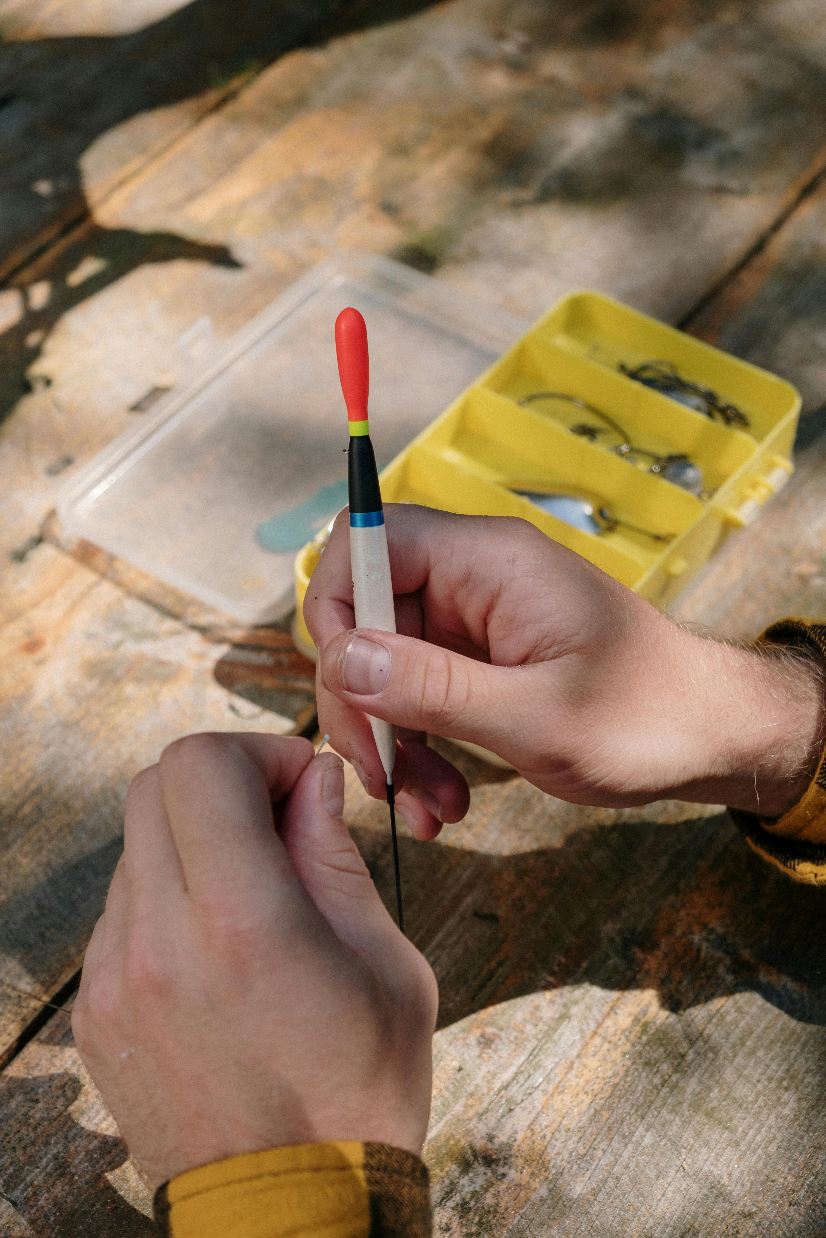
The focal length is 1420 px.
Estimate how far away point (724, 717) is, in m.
0.374
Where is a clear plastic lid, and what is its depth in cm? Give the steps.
Location: (278, 431)
Endpoints: (122, 557), (456, 294)
Size in the image = sqrt((456 - 122)^2 + (557 - 294)^2) = 425 px
True size ≈ 15.5 cm
Depth = focal length * true size / size in the image = 1420 * 15.5 / 425 = 51.8 cm
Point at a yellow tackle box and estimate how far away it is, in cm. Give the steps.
Location: (598, 456)
Endpoints: (297, 556), (795, 426)
Size in the image = sqrt((795 - 297)^2 + (556 - 426)^2) = 515 px
True size ≈ 17.4 cm
Depth = focal length * true size / size in the image = 1420 * 17.4 / 515 = 48.0 cm
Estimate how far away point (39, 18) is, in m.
0.629
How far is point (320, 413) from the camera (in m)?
0.525
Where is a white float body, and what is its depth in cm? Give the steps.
Location: (375, 613)
Endpoints: (368, 526), (388, 781)
Size in the image = sqrt((388 - 368)^2 + (781 - 526)^2) = 256 px
True size ≈ 6.5 cm
Depth = focal length * true size / size in the image = 1420 * 6.5 / 256 = 36.1 cm
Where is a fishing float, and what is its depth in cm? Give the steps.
Location: (365, 535)
Endpoints: (351, 307), (400, 926)
Size in the image = sqrt((400 - 351)^2 + (926 - 307)^2) = 621 px
True size ≈ 15.6 cm
Depth = focal length * true size / size in the image = 1420 * 15.6 / 621 = 35.7 cm
